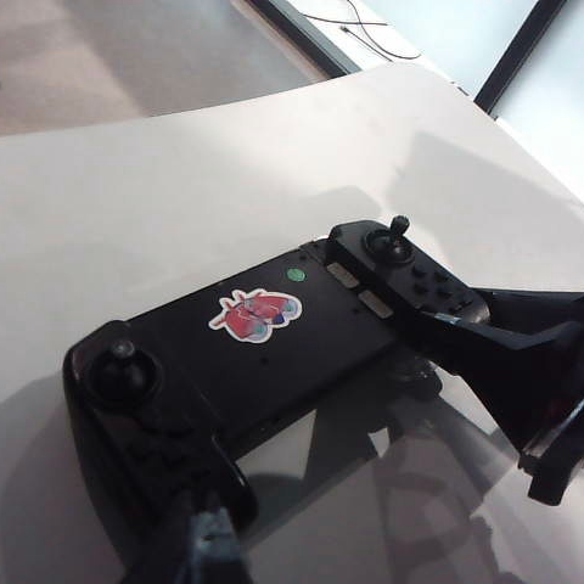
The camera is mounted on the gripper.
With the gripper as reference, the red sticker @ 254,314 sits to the right.
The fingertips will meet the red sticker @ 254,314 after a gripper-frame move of 10 mm to the right, 66 mm down and 175 mm forward.
